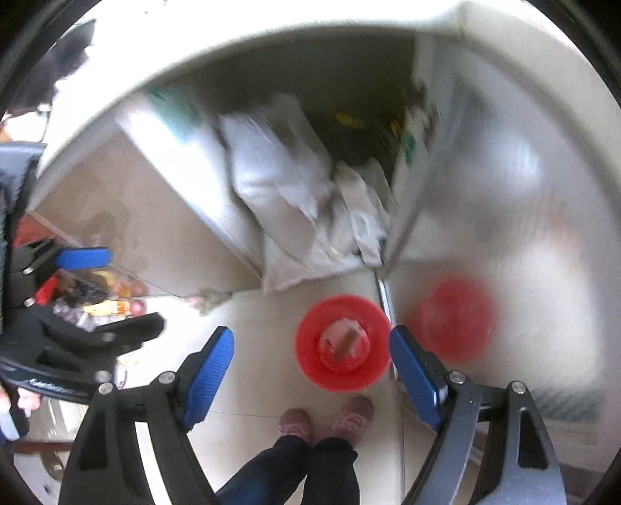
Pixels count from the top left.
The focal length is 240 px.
Identify the one closer to the camera: the spot at [432, 392] or the spot at [312, 289].
Answer:
The spot at [432, 392]
In terms of distance from the camera, by what margin does the spot at [167, 327] exceed the spot at [133, 214]?
Answer:
50.4 cm
The spot at [310, 286] or the spot at [242, 146], farther from camera?
Answer:
The spot at [310, 286]
In three-dimensional space, how far apart are the spot at [310, 286] and the spot at [167, 327]?
Answer:
62.0 cm
The spot at [272, 314] — depth?
Answer:
79.3 cm
Could you tell me how far apart the spot at [272, 314] and the spot at [312, 289] really are?
Answer:
16.2 cm
Could you work out the distance between the spot at [242, 146] and the spot at [432, 392]?
Answer:
43.5 cm
